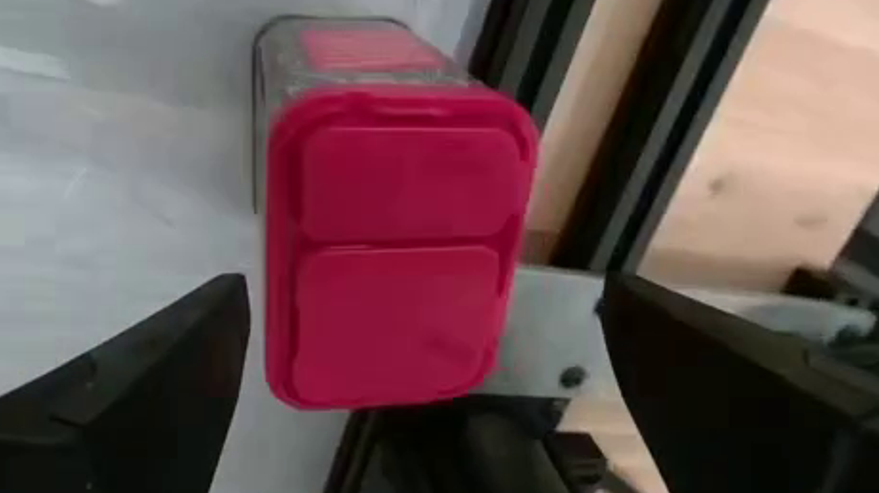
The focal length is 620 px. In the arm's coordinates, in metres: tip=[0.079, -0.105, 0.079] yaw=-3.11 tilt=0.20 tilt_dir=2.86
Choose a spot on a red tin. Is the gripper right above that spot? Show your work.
Red tin: at (390, 211)
Going straight down, the gripper lands at: (421, 276)
Error right in the picture ≈ -0.006 m
Error up in the picture ≈ 0.014 m
Picture right, in the arm's axes = (cos(yaw), sin(yaw)) = (cos(-3.11), sin(-3.11)) = (-1.000, -0.032)
Picture up, in the arm's axes = (-sin(yaw), cos(yaw)) = (0.032, -1.000)
Move = error right × picture right + error up × picture up = -0.006 × (-1.000, -0.032) + 0.014 × (0.032, -1.000) = (0.006, -0.014) m
Target = tip + move = (0.079, -0.105) + (0.006, -0.014) = (0.085, -0.119) m
Length of the move = √(0.006² + (-0.014)²) = 0.015 m
Lined up (within 0.02 m)? 0.015 < 0.02, so yes
